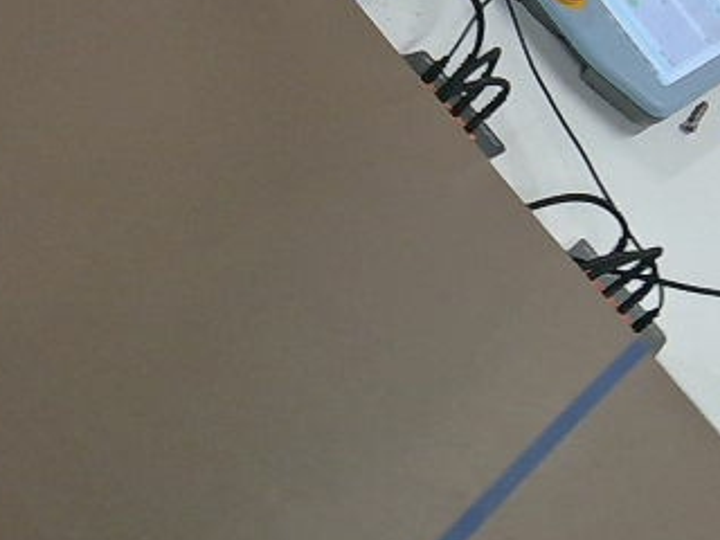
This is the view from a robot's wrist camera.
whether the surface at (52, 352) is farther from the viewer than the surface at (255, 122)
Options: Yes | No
No
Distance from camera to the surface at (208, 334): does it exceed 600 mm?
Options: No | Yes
No
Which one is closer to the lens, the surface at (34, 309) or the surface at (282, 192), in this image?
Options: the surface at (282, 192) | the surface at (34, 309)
the surface at (34, 309)
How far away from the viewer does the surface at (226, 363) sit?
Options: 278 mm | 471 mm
471 mm
